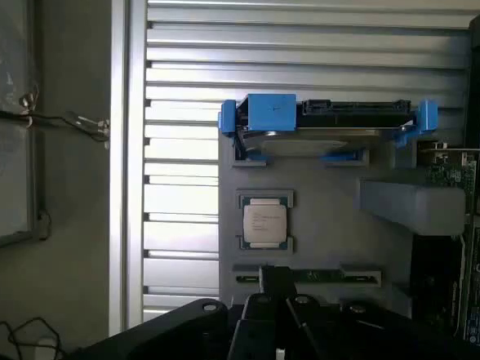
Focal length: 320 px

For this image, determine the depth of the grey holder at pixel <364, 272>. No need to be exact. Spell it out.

Thirty-one centimetres

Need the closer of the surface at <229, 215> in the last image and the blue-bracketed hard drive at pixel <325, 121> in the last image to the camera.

The blue-bracketed hard drive at pixel <325, 121> in the last image

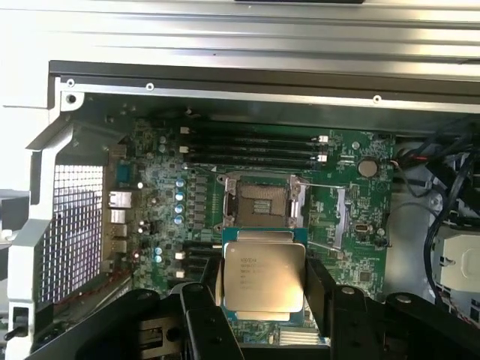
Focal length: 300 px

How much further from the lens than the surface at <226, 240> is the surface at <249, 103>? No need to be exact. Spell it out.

Five centimetres

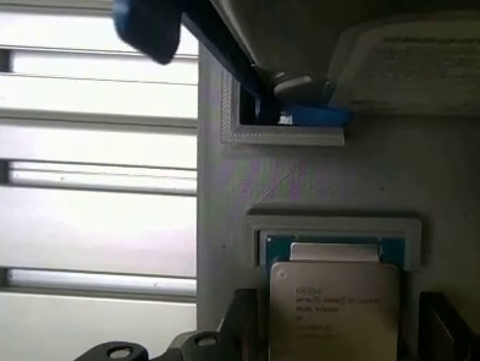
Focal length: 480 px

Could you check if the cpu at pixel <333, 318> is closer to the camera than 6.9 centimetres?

No

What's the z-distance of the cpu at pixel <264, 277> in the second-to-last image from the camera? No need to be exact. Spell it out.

Fourteen centimetres

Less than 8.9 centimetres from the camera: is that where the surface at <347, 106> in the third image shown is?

No

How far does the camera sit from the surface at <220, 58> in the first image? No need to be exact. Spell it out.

Thirty-three centimetres

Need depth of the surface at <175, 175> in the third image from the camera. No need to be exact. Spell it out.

Eighteen centimetres

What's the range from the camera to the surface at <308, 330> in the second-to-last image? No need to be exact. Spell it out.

Thirty-four centimetres

